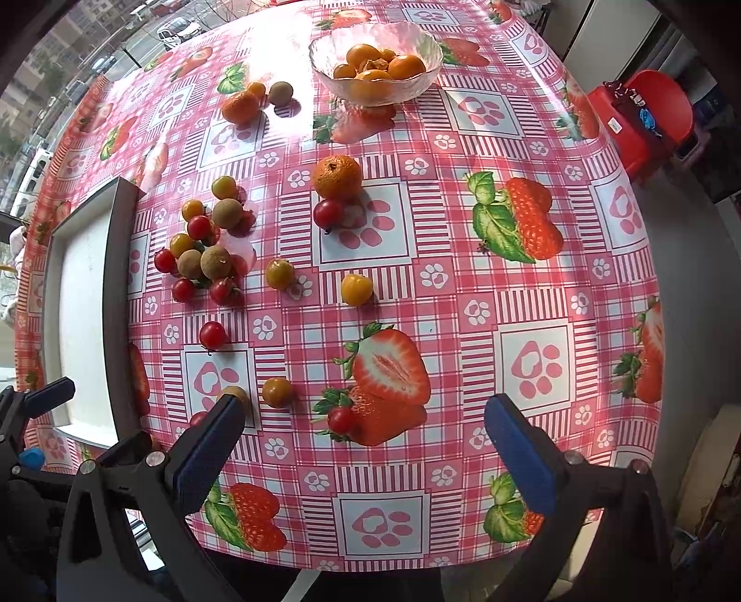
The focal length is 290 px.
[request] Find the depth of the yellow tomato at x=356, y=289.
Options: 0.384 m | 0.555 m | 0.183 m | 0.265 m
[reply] 0.183 m
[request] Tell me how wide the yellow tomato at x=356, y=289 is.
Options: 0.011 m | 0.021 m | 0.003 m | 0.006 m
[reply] 0.021 m
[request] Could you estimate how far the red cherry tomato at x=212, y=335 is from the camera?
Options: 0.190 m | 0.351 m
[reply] 0.190 m
